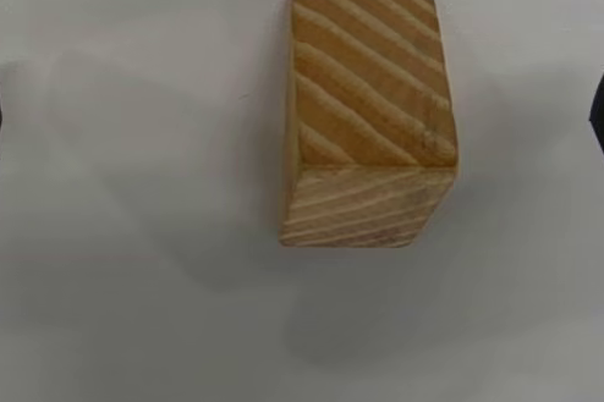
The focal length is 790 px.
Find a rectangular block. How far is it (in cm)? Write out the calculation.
Position in the image: (371, 119)
Endpoints: (286, 114), (453, 120)
Size in pixels = √((453 - 286)² + (120 - 114)²) = 167 px
Real size ≈ 2.6 cm
Distance = focal length · real size / size in pixels = 790 · 2.6 / 167 = 12.3 cm
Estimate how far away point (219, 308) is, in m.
0.151
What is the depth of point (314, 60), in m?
0.125
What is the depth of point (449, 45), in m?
0.140
